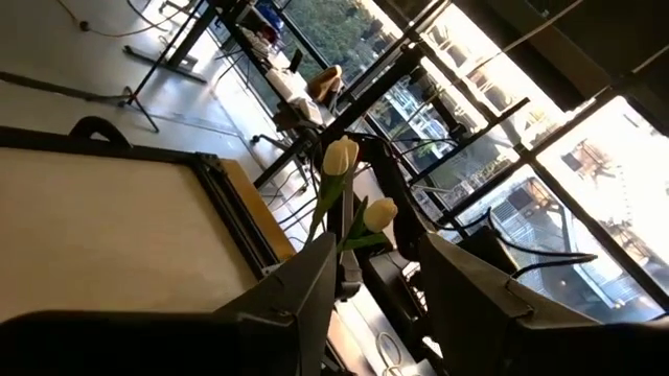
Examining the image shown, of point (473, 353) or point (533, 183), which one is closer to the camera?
point (473, 353)

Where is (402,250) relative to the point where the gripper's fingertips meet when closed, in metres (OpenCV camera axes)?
(0.096, 0.077, 0.443)

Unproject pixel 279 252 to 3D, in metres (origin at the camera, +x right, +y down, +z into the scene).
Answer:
(-0.126, 0.133, 0.738)

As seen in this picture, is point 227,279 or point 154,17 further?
point 154,17

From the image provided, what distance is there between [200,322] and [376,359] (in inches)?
31.56

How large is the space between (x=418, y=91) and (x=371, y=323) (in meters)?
2.772

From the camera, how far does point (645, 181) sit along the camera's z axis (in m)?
2.574

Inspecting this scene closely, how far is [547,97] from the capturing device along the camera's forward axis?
2737 millimetres

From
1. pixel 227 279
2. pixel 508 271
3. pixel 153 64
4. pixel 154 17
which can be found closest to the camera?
pixel 508 271

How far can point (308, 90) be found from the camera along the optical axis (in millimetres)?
2611

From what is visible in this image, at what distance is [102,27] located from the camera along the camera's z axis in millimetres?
2331

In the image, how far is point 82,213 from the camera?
45.5cm

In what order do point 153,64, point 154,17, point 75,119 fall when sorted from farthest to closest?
point 154,17
point 153,64
point 75,119

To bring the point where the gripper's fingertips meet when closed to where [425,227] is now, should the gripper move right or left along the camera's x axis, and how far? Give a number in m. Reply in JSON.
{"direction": "right", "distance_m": 0.129}

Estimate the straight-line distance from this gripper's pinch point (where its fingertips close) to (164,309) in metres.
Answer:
0.446

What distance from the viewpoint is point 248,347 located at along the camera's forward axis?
40 mm

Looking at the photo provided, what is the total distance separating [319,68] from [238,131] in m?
1.109

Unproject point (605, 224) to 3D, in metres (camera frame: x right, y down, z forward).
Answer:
(2.159, 0.264, 2.701)

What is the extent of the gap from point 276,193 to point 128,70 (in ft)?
4.254

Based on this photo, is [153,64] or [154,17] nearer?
[153,64]

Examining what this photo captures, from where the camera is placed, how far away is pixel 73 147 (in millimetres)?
506

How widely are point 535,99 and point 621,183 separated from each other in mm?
925

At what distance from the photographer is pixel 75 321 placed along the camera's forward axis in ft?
0.117

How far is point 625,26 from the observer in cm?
248.5

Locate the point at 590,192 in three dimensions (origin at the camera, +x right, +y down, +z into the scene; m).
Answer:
(2.050, 0.011, 2.726)

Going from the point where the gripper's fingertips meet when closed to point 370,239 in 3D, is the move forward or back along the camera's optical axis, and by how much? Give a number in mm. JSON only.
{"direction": "forward", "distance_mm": 302}

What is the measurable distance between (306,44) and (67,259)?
350.5 cm
